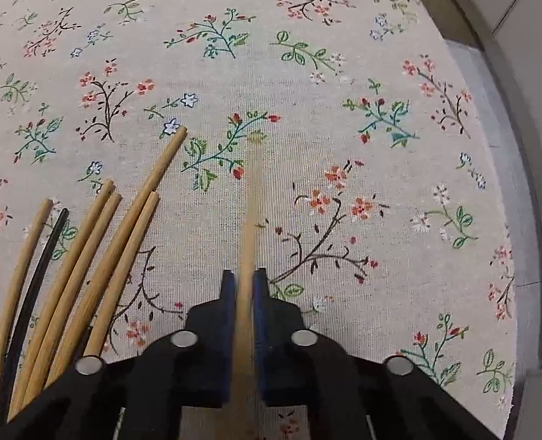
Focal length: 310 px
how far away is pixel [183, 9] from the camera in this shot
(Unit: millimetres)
164 millimetres
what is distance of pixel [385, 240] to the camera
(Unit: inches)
5.3 inches
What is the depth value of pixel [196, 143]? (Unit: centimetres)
14.3 centimetres
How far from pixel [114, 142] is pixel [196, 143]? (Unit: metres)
0.045 metres
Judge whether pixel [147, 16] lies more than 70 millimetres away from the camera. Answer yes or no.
yes
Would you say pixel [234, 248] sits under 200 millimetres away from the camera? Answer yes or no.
yes
